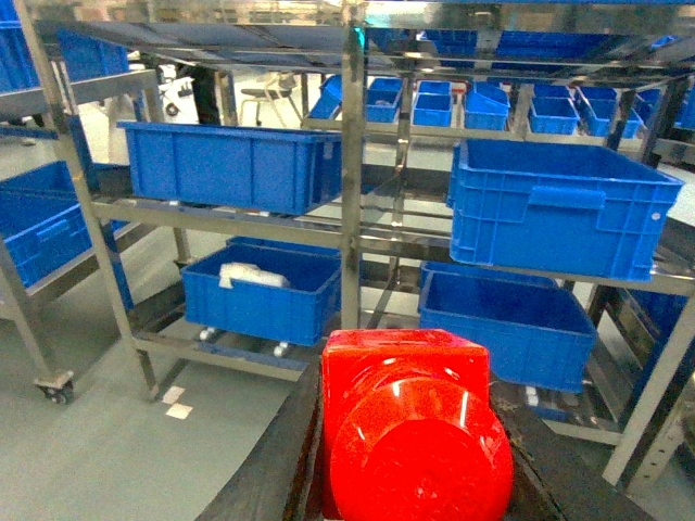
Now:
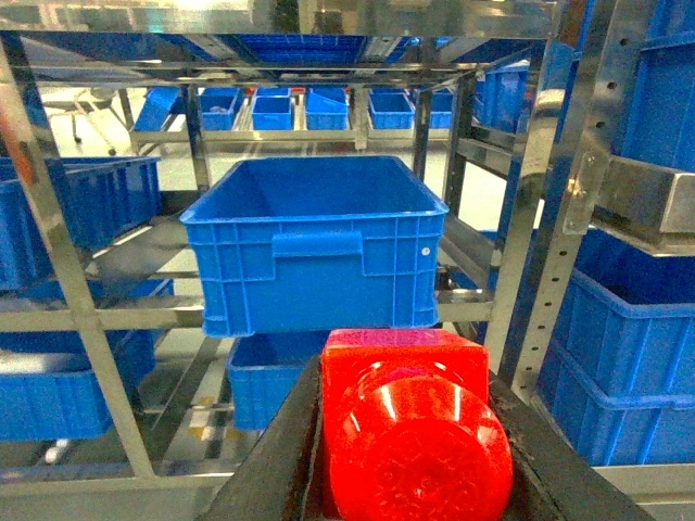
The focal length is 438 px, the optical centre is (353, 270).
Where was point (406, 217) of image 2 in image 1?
[647, 184]
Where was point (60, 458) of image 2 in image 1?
[284, 355]
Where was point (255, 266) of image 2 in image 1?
[508, 210]
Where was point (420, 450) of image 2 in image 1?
on the gripper
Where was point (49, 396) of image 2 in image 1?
[283, 306]
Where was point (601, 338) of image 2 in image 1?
out of view
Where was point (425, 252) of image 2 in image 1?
[655, 217]
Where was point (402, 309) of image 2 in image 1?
[622, 263]
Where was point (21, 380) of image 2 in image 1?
[267, 290]
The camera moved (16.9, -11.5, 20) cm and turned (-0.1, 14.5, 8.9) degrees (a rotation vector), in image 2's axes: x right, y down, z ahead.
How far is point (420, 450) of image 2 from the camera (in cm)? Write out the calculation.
Same point in image 1: it moves with the camera, so can't triangulate
Estimated depth: about 6.2 cm
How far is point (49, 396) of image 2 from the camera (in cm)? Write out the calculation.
Same point in image 1: (283, 306)
Lens distortion: small
Corrected for the turn = (283, 306) rotated by (0.1, -14.5, -8.9) degrees = (169, 328)
Disparity in x = 169 - 49 = 120 px
Pixels from centre = 169 - 353 = -184 px
Depth = (focal length * move right - pixels from centre * move ahead) / disparity = (438 * 16.9 - (-184) * 20) / 120 = (7402.2 - (-3680)) / 120 = 11082.2 / 120 = 92.4 cm
